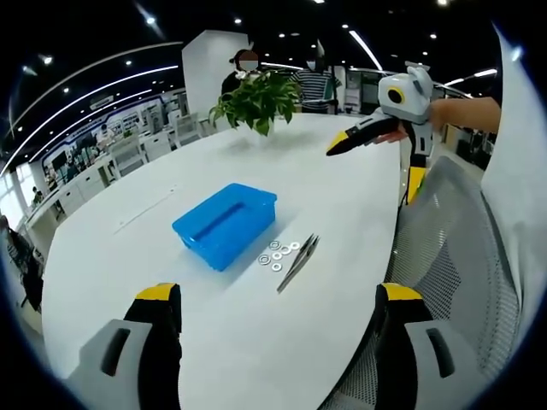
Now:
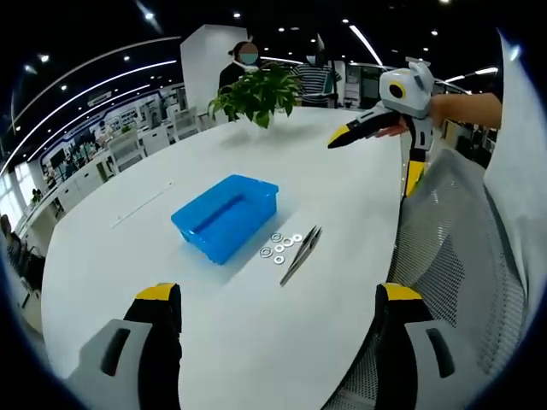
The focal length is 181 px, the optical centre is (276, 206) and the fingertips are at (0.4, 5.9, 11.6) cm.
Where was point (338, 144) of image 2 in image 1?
[336, 152]
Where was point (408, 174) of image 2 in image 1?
[409, 180]
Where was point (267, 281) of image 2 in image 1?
[265, 288]
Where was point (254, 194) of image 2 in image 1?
[253, 202]
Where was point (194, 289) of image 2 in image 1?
[195, 294]
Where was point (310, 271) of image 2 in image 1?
[308, 278]
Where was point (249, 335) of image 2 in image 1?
[248, 339]
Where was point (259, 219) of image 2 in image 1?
[258, 227]
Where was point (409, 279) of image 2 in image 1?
[406, 284]
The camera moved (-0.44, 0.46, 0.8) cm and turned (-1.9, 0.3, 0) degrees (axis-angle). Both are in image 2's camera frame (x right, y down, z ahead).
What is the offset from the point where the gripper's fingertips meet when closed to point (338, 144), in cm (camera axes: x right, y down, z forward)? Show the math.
Same point in image 1: (336, 152)
Lens distortion: small
Corrected for the turn = (336, 152) rotated by (1.9, -0.3, 0) degrees = (336, 145)
Shift in x = 336 − 338 = -2 px, too small to triangulate
Depth by eye ≈ 27.4 cm
Right of the camera ≈ 10.1 cm
Down from the camera ≈ -10.1 cm
Offset = (right, down, depth) − fingertips = (10.1, -10.1, 27.4) − (0.4, 5.9, 11.6) = (9.7, -16.0, 15.8) cm
If I closed now, would that point be between the fingertips? no
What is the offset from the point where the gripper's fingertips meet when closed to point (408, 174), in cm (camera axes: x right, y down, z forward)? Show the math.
Same point in image 1: (409, 180)
Lens distortion: too large to triangulate
Depth by eye ≈ 21.2 cm
Right of the camera ≈ 19.5 cm
Down from the camera ≈ -4.6 cm
Offset = (right, down, depth) − fingertips = (19.5, -4.6, 21.2) − (0.4, 5.9, 11.6) = (19.1, -10.5, 9.6) cm
If I closed now, would that point be between the fingertips? no
